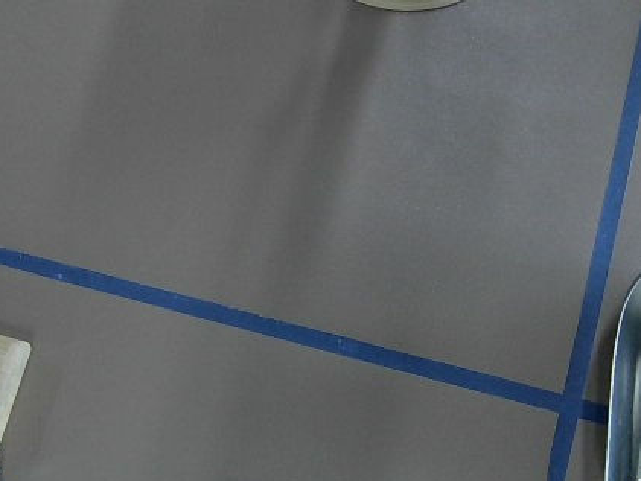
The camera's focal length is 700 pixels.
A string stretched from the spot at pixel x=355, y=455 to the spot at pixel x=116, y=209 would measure 191 mm.
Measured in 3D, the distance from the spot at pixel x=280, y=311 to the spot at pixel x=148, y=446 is 100 mm.
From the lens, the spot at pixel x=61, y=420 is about 379 mm away.
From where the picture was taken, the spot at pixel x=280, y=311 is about 384 mm away.
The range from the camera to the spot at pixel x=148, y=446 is 372 mm.
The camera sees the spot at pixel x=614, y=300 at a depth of 371 mm.
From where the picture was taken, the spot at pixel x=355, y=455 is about 363 mm away.
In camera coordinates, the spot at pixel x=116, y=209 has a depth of 404 mm.
